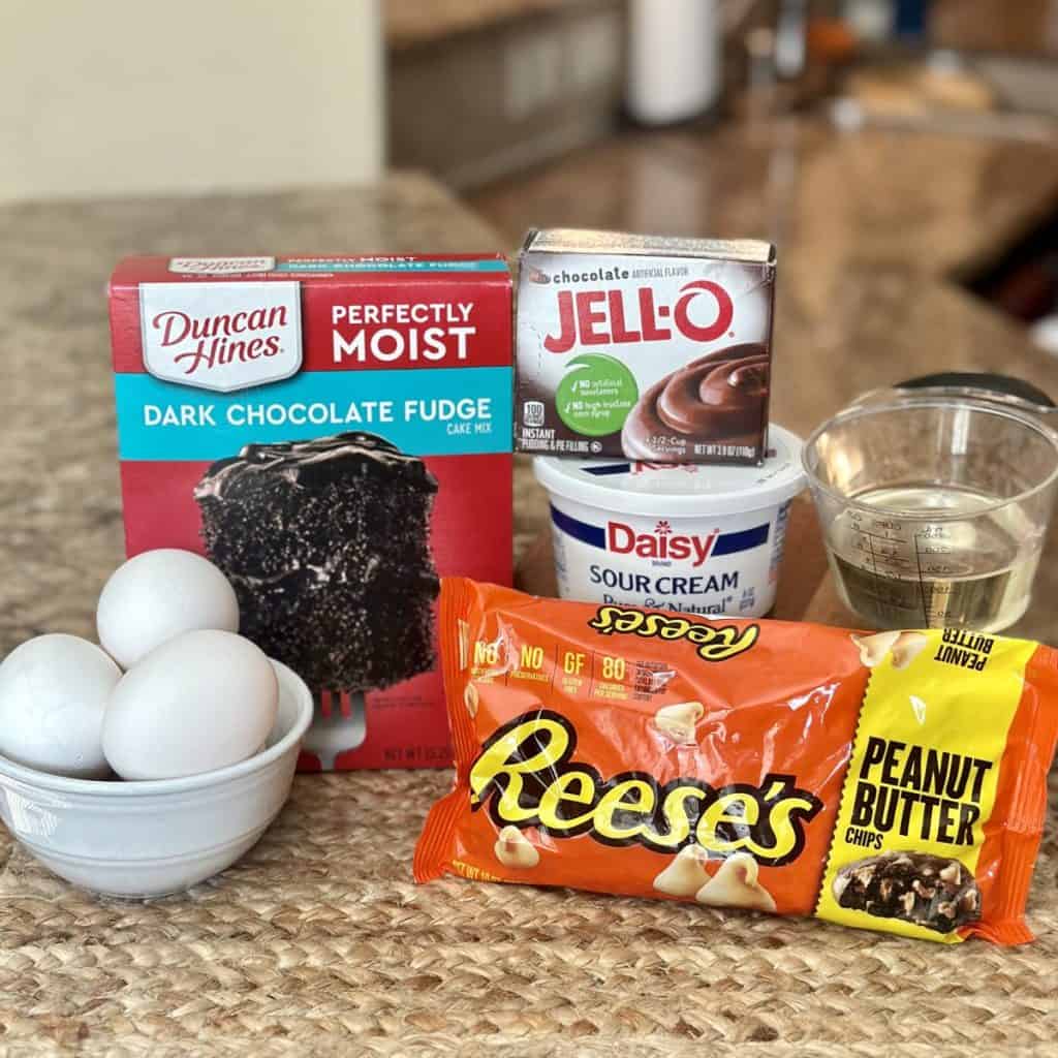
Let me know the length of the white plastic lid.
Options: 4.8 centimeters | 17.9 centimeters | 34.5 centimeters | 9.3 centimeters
9.3 centimeters
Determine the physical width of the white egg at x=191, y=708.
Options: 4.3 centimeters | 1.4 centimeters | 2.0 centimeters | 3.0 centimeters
4.3 centimeters
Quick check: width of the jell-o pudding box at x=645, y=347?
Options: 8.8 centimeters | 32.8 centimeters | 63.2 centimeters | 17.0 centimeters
8.8 centimeters
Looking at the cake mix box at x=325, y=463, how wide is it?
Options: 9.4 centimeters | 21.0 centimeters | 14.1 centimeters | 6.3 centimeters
14.1 centimeters
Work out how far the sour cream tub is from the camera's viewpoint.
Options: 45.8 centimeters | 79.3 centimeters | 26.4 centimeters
79.3 centimeters
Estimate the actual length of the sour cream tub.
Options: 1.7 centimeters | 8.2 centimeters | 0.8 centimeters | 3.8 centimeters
8.2 centimeters
